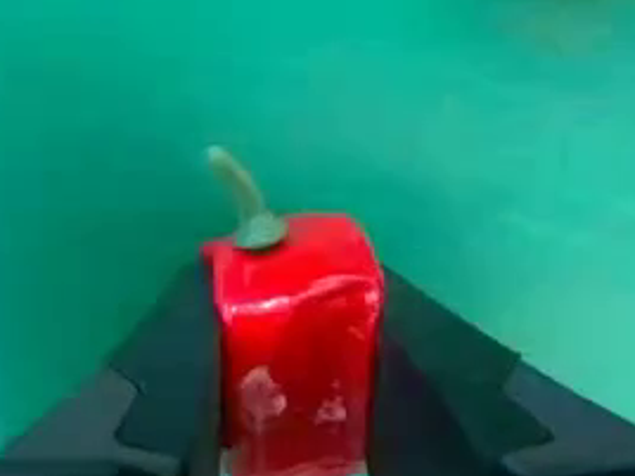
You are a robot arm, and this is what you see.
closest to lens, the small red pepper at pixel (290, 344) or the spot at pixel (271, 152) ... small red pepper at pixel (290, 344)
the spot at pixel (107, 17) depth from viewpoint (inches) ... 4.6
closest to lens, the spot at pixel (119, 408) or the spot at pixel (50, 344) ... spot at pixel (119, 408)
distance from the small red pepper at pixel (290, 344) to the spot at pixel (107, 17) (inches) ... 2.5
